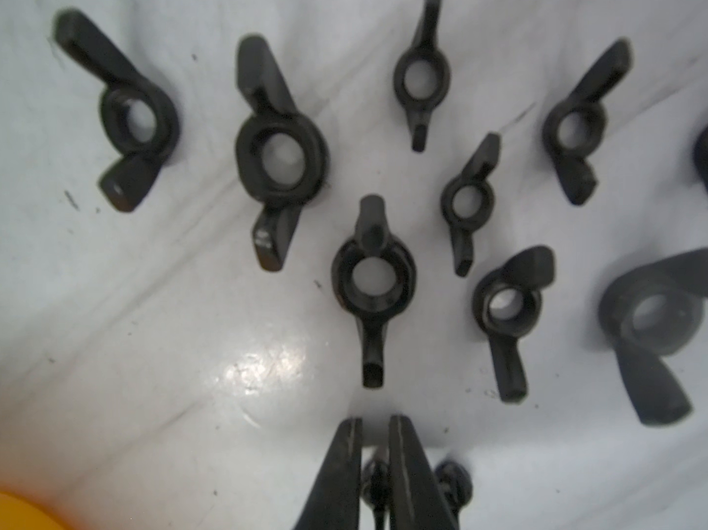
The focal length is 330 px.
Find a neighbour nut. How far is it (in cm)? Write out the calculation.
Position in the image: (373, 340)
Endpoints: (339, 302), (416, 278)
Size in pixels = √((416 - 339)² + (302 - 278)²) = 81 px
Physical size ≈ 1.9 cm
Distance from the camera = focal length · physical size / size in pixels = 330 · 1.9 / 81 = 7.7 cm
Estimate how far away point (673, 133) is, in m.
0.072
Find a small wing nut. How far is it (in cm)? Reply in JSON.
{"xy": [377, 478], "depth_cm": 9.8}
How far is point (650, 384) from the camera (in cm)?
7.2
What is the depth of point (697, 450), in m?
0.092
